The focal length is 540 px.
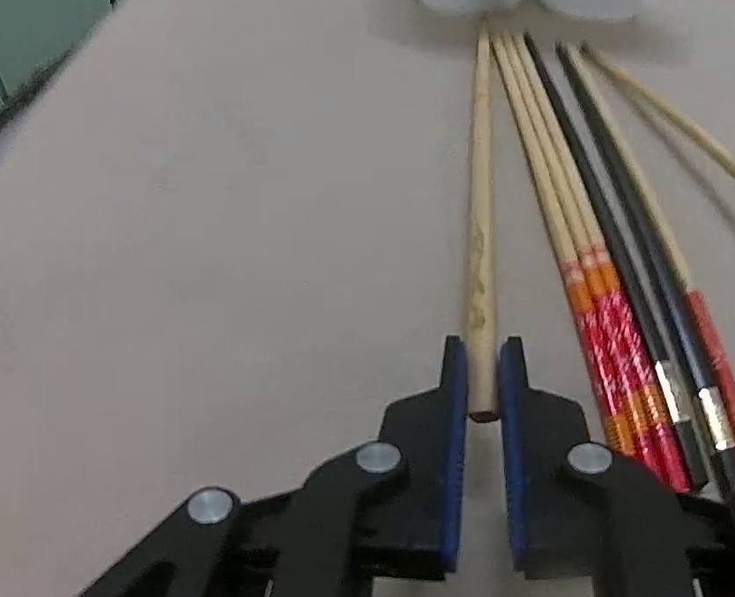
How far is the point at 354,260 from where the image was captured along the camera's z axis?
178mm

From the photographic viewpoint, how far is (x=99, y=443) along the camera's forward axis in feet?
0.48

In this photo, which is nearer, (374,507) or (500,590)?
(374,507)

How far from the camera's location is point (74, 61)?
28.2 centimetres

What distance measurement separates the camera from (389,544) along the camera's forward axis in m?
0.07

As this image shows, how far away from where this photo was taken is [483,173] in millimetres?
180

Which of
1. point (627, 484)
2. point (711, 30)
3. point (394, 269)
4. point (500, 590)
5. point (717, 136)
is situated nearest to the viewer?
point (627, 484)

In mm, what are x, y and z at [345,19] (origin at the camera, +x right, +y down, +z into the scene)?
(-17, -152, 272)

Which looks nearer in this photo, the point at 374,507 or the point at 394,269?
the point at 374,507

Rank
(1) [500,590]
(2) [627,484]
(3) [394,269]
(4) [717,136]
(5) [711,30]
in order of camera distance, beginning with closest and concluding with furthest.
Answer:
(2) [627,484] → (1) [500,590] → (3) [394,269] → (4) [717,136] → (5) [711,30]

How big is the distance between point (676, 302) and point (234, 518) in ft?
0.48

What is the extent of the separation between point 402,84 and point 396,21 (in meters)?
0.06

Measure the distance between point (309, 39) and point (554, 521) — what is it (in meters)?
0.26

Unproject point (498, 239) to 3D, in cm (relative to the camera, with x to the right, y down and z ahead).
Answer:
(4.4, -1.9, 17.7)

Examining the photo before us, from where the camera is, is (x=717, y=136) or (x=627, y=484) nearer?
(x=627, y=484)

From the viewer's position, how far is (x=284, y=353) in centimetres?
16.1

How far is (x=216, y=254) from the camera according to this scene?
0.18m

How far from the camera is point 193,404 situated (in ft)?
0.50

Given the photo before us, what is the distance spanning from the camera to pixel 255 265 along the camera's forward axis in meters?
0.18

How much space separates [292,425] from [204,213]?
0.297ft

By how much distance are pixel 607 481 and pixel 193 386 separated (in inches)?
4.83

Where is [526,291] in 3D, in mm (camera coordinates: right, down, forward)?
(49, -2, 165)

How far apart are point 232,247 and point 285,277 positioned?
2.5 centimetres
